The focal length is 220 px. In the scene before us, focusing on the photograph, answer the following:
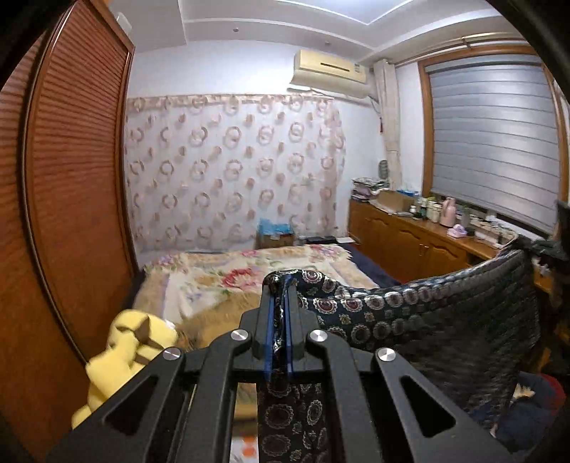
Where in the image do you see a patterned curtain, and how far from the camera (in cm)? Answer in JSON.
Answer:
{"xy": [232, 171], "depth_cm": 207.8}

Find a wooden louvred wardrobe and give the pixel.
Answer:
[71, 185]

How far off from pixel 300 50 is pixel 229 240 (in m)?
2.184

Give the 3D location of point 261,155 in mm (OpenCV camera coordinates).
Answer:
(-182, -840, 2098)

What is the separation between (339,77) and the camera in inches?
70.42

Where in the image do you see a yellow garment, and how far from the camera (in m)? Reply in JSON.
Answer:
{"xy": [121, 353], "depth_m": 0.383}

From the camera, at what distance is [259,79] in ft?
5.932

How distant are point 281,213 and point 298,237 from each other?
322 millimetres

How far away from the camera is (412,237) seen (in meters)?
1.608

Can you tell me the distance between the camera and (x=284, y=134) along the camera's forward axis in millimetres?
2074

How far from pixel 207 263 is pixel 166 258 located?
302 millimetres

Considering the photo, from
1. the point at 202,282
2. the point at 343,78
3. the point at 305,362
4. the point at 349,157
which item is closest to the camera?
the point at 305,362

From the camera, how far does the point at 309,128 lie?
210.3 cm

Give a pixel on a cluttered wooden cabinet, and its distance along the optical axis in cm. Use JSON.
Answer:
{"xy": [420, 235], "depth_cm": 151.7}

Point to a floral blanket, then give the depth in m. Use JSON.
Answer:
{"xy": [221, 274], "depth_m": 1.295}

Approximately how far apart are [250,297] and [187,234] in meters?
1.887

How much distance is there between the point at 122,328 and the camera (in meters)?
0.471

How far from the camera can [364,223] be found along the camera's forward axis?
7.453 feet

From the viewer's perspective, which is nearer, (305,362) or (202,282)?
(305,362)

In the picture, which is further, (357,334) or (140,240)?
(140,240)

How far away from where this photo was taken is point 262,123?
198.7 centimetres

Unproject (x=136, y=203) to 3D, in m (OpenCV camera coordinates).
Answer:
(-1.475, -0.372, 1.917)
